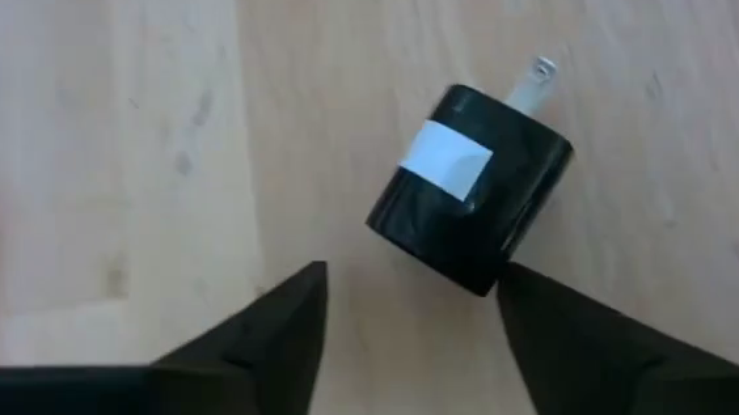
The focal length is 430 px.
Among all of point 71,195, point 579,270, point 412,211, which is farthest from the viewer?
point 71,195

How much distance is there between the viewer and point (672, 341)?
66mm

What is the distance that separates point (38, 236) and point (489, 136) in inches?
5.78

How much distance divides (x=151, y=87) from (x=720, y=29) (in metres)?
0.167

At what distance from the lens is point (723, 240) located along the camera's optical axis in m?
0.105

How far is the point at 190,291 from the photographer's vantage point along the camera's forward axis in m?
0.129

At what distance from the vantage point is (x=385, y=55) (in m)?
0.126

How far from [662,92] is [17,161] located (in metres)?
0.202

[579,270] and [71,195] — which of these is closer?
[579,270]

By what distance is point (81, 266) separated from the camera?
137mm

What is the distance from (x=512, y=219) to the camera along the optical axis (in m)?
0.086

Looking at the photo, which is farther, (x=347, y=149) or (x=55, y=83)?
(x=55, y=83)

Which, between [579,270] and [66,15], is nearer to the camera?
[579,270]

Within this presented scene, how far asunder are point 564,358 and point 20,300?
0.163 meters

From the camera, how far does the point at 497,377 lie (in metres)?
0.111

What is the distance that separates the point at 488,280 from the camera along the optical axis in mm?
89

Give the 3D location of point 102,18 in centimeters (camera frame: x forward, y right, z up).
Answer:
(14.5, -9.2, 6.5)

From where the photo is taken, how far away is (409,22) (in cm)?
12.5

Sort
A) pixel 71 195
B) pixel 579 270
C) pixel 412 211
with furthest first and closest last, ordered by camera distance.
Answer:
pixel 71 195 → pixel 579 270 → pixel 412 211

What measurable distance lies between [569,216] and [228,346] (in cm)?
9.0

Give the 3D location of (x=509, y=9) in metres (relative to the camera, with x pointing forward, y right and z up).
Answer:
(0.120, 0.040, 0.057)

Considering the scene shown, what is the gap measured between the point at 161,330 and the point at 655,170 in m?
0.147

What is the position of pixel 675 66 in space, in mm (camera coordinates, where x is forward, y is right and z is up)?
(111, 82, 38)
